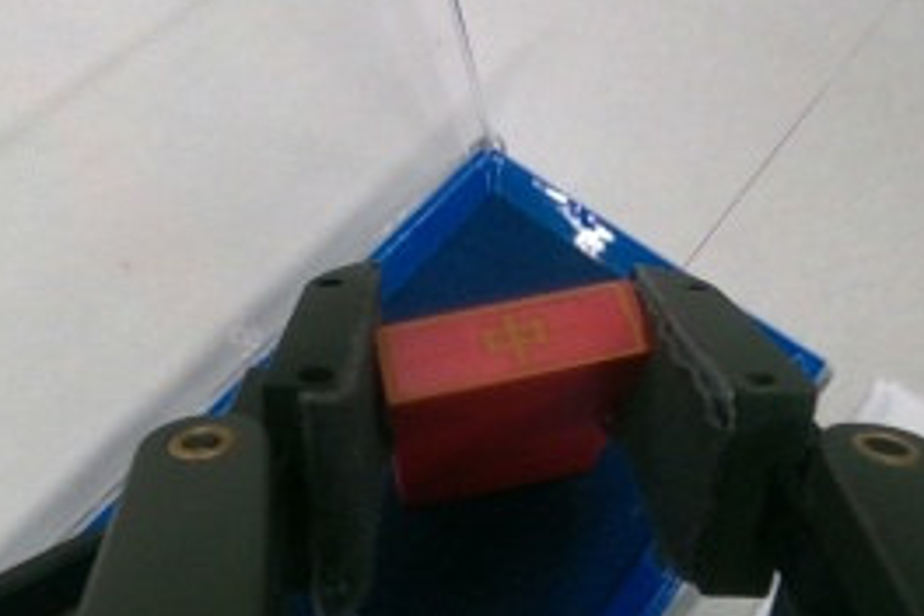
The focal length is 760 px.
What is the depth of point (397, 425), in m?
0.085
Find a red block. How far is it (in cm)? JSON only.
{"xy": [509, 372], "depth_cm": 8.1}
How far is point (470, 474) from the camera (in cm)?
10.6
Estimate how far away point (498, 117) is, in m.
0.188
